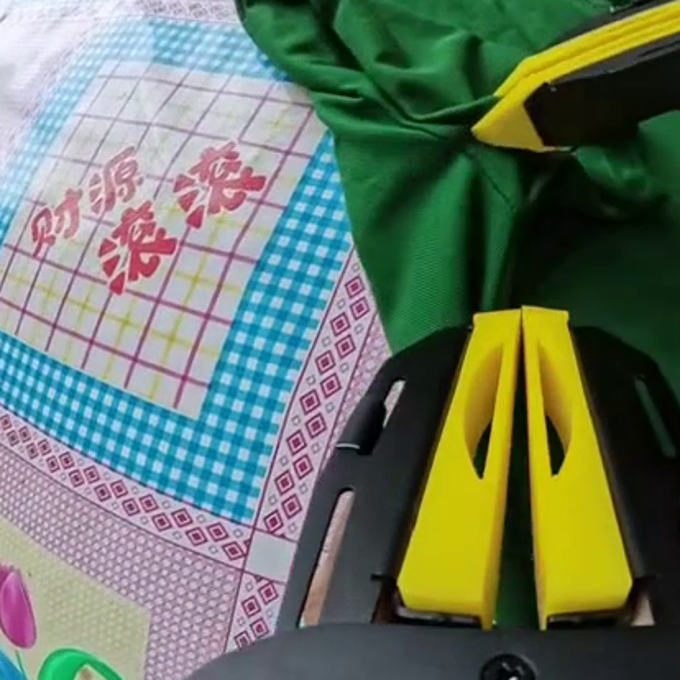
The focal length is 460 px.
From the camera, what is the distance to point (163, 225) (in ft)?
0.755

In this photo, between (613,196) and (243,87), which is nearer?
(613,196)

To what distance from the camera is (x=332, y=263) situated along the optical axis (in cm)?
20.8

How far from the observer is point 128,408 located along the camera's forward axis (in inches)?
8.49

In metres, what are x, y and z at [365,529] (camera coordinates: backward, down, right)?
(-0.075, 0.031, 0.003)

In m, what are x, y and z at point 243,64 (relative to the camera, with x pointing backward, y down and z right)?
(-0.244, -0.152, -0.066)

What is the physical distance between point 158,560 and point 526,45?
31.9 cm

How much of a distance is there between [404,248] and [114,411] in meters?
0.156

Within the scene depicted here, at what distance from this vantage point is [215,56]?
250 millimetres

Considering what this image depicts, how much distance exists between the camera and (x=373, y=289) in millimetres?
195

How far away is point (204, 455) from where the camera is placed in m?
0.203

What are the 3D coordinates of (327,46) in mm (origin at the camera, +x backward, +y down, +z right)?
(-221, -151, -17)

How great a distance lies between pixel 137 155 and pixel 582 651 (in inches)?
11.09

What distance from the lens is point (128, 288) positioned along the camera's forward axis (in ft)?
0.748

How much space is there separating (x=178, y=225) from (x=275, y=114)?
7.4cm

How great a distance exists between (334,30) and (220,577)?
10.40 inches

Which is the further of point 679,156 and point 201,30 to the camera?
point 201,30

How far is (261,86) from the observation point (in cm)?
23.8

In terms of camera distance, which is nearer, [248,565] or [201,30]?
[248,565]

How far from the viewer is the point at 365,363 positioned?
19.6 centimetres

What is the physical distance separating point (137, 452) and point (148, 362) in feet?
0.134
